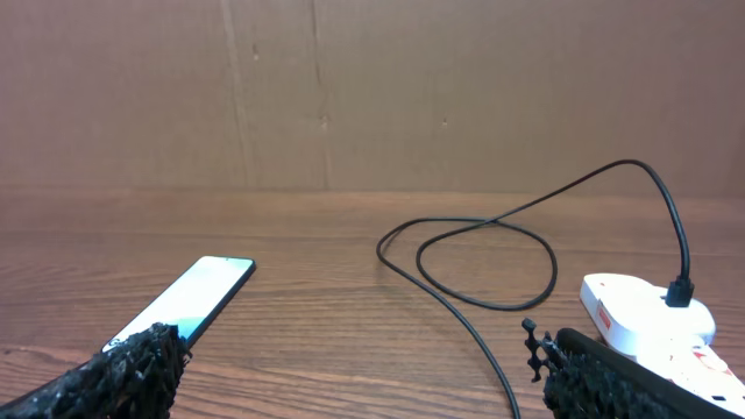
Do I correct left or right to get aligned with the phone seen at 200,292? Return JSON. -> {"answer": "left"}
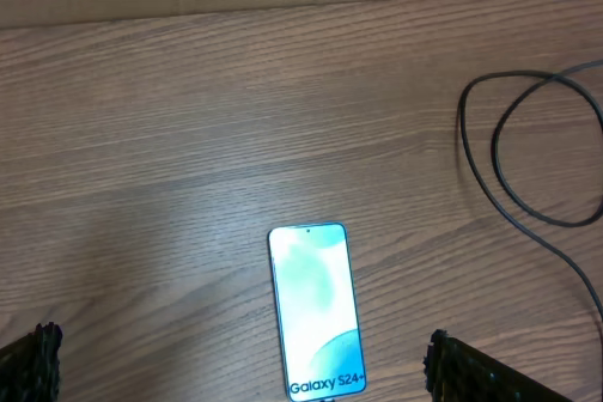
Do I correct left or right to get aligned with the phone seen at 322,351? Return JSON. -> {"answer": "right"}
